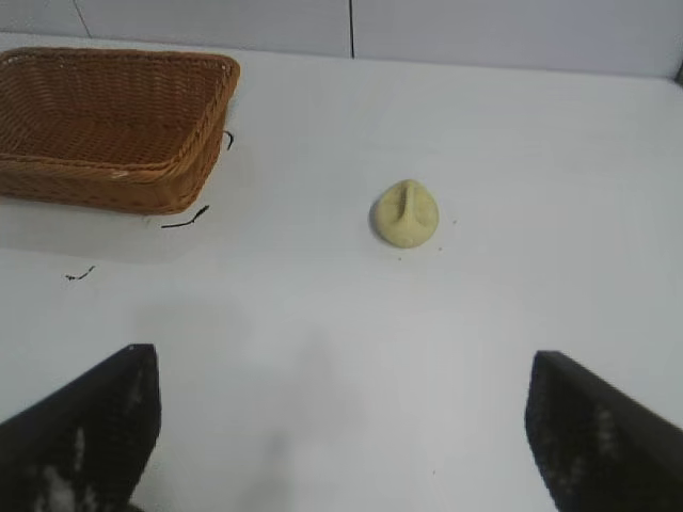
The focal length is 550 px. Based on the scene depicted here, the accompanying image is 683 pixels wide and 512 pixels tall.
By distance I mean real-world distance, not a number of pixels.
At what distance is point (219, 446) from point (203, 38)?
55.1 centimetres

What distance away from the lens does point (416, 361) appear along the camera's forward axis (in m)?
0.40

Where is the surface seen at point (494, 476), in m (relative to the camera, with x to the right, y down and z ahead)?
(0.093, 0.145, 0.345)

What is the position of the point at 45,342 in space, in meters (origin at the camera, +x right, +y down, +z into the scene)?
(-0.230, 0.076, 0.424)

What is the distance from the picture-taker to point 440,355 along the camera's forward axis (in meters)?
0.40

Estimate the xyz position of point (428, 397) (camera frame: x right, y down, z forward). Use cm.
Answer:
(5.8, 10.7, 38.2)

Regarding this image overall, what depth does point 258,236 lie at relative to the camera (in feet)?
1.61

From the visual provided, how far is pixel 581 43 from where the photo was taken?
63.1 centimetres

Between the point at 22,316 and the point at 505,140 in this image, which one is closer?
the point at 22,316

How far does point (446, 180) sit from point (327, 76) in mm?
233

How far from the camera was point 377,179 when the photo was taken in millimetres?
540

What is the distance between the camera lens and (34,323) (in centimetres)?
43.7

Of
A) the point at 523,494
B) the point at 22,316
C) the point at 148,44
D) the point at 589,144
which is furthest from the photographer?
the point at 148,44

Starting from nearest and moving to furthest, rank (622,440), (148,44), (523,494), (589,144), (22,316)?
1. (622,440)
2. (523,494)
3. (22,316)
4. (589,144)
5. (148,44)

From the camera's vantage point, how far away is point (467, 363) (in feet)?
1.31

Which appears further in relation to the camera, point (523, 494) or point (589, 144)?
point (589, 144)

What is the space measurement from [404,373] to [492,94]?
0.38m

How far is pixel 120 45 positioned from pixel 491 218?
1.810 ft

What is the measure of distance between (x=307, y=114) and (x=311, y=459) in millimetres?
389

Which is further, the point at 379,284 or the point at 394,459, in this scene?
the point at 379,284

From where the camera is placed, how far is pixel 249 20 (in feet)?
2.27

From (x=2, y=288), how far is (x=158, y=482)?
23.1 centimetres

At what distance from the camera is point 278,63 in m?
0.70
